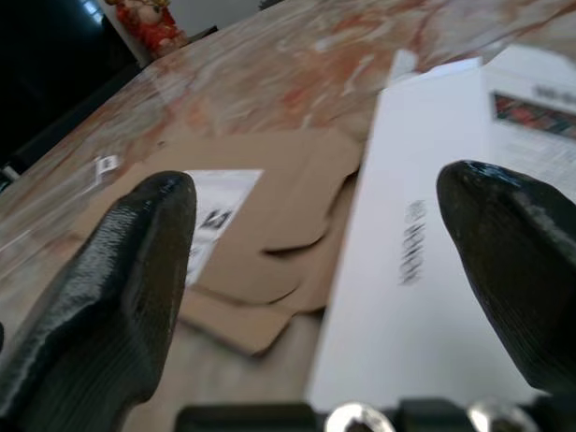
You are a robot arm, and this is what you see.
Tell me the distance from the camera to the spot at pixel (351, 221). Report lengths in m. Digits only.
0.169

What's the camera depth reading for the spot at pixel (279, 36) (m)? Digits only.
0.552

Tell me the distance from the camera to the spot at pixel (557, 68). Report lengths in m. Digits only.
0.203

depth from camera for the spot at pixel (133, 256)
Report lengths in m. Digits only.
0.061

